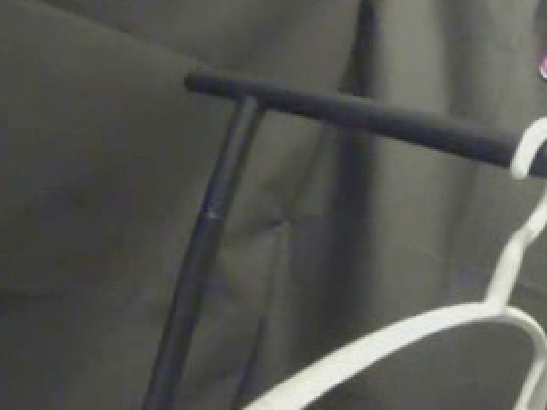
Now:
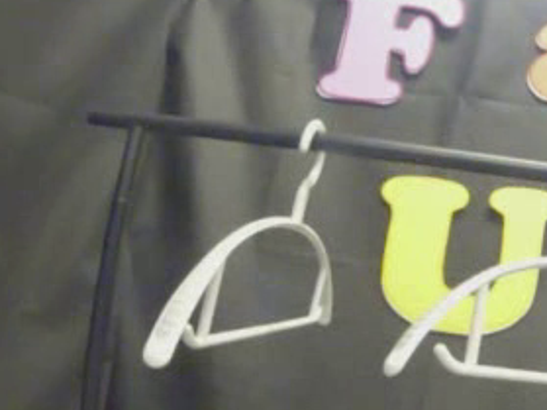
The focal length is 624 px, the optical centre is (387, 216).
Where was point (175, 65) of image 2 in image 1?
[368, 25]
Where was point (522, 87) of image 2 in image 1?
out of view
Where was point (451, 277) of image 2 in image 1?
out of view
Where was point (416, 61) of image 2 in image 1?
out of view
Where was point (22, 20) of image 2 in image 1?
out of view
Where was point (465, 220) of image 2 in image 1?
out of view
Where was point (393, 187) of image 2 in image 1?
out of view
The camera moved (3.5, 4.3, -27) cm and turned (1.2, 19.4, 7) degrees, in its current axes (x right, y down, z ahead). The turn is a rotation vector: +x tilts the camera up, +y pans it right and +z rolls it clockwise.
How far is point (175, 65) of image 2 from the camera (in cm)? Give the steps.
Match in image 1: (368, 25)
Lens distortion: too large to triangulate
Estimated depth: about 127.7 cm
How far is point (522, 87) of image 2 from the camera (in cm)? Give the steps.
Match in image 1: out of view, so can't triangulate
Estimated depth: about 126.2 cm
